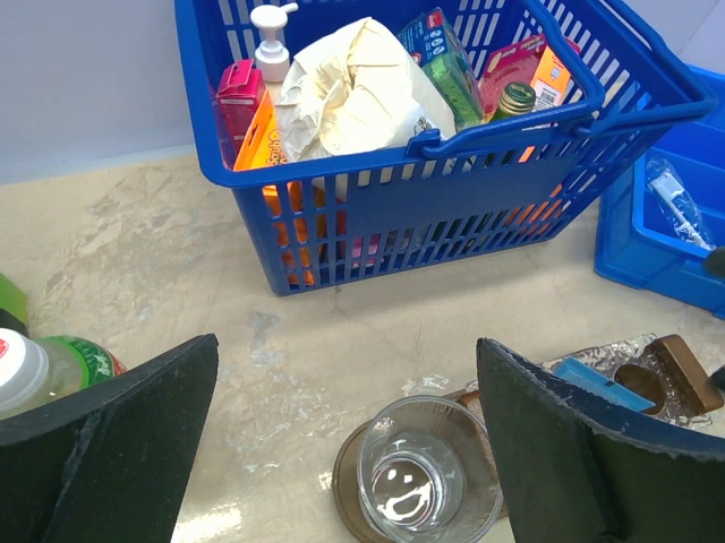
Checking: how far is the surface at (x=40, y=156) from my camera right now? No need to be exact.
Approximately 51 cm.
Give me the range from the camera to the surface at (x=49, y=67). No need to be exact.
Its depth is about 44 cm.
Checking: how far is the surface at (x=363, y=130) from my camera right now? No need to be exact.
Approximately 28 cm.
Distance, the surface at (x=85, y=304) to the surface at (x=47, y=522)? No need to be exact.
About 41 cm.
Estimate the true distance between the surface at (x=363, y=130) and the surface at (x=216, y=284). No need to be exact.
It's about 24 cm.
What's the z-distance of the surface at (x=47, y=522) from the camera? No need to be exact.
Estimated at 7 cm.
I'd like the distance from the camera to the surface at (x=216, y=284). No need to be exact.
44 cm, roughly.
